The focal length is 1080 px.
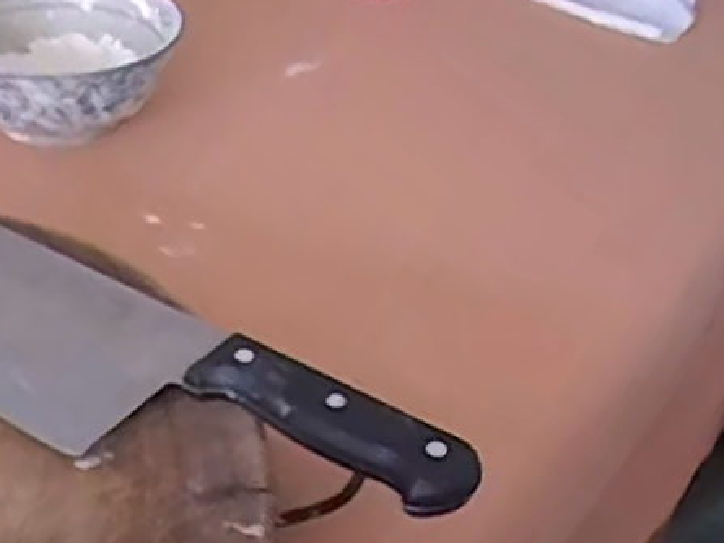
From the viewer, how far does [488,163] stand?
0.856 m

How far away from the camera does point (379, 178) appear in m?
0.913

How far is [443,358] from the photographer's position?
100.1 centimetres

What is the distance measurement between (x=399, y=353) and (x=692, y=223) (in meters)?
0.316

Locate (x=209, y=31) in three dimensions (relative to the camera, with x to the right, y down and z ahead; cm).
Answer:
(-12.6, -19.7, 88.8)

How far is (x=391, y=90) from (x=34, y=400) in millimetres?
536

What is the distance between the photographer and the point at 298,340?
3.341 ft

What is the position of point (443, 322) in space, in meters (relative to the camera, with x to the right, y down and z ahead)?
(0.073, 0.046, 0.969)

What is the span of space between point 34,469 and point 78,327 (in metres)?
0.065

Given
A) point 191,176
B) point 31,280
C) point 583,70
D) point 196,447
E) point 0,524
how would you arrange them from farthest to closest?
point 191,176 > point 583,70 > point 31,280 > point 196,447 > point 0,524

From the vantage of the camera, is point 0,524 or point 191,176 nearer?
point 0,524

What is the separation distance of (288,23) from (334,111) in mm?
80

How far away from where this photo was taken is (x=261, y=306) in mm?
1018

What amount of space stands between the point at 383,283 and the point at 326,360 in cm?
10.8

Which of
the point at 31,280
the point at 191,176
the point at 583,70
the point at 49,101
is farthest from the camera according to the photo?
the point at 191,176

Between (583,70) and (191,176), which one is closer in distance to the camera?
(583,70)

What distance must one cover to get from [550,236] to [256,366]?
1.630 ft

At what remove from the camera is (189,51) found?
0.902m

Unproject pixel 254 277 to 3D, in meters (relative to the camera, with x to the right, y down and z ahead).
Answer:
(-0.100, 0.005, 1.008)

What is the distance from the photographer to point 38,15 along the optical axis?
0.670 meters

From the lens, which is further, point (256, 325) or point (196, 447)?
point (256, 325)

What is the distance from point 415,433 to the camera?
1.211 feet

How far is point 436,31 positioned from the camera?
0.841 m
